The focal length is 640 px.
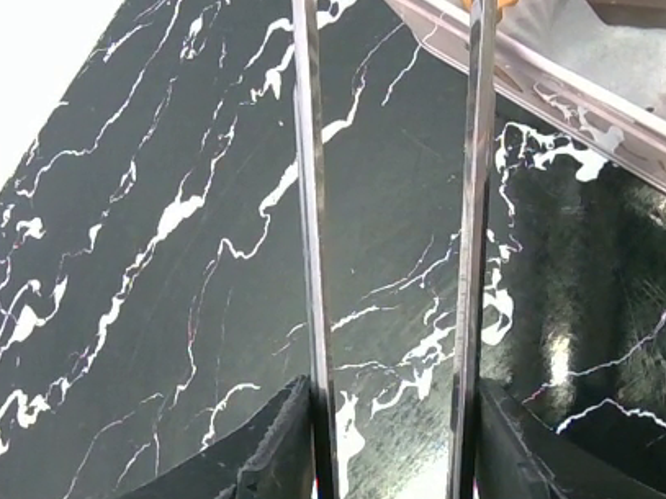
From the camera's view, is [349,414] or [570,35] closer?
[570,35]

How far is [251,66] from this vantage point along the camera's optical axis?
0.27 metres

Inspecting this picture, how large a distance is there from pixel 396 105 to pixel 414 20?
38mm

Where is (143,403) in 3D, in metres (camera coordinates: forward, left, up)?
(0.273, 0.079, -0.065)

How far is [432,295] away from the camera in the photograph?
208 millimetres

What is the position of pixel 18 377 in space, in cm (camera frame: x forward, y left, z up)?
(32.4, 15.3, -6.3)

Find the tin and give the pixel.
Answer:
(657,170)

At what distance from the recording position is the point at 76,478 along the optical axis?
0.945 feet

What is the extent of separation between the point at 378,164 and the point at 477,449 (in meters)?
0.12

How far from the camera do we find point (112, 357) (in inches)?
11.36

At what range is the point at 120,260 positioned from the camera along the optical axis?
0.975 feet

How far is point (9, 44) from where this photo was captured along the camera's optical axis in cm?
36.9

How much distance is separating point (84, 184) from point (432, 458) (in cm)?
21.7

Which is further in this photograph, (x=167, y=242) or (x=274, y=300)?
(x=167, y=242)

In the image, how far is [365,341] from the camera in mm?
219

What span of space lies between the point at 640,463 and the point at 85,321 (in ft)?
0.79

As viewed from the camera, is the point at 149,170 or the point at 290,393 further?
the point at 149,170

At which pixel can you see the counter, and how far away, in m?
[115, 238], 0.302 m

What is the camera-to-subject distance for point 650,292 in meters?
0.17
